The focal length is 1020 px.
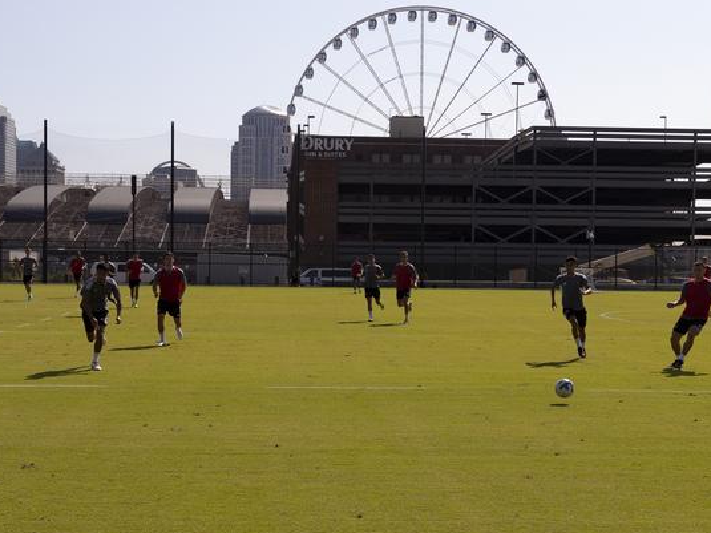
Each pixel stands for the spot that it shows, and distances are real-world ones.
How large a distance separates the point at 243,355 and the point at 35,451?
9.38 metres

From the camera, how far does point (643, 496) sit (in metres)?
8.19

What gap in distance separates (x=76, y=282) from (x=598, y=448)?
3464cm

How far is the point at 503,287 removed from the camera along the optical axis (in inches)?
2485

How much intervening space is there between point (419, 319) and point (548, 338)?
728 cm

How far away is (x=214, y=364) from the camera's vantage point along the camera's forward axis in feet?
56.6

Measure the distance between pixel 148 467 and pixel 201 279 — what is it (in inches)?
2469

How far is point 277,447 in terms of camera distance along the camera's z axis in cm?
995

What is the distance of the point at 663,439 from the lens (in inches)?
419

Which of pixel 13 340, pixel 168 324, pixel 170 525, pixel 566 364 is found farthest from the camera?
pixel 168 324

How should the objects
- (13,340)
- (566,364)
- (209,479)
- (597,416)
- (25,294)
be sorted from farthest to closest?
(25,294) → (13,340) → (566,364) → (597,416) → (209,479)

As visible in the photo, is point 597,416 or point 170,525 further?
point 597,416

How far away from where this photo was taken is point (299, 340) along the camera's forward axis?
888 inches

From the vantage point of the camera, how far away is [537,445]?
1018cm

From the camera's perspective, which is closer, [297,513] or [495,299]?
[297,513]

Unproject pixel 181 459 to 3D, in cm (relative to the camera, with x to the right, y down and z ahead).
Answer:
(-159, 175, 931)

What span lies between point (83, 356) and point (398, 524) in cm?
1212

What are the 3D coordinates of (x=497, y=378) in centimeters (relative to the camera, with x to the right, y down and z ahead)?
(216, 170, 1577)

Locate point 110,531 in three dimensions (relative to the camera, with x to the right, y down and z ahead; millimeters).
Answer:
(-1673, 1802, 6983)

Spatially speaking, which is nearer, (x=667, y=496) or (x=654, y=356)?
(x=667, y=496)

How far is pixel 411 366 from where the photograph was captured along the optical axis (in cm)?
1737

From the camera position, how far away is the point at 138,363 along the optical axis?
17.4 metres

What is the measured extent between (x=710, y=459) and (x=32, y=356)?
12.4m
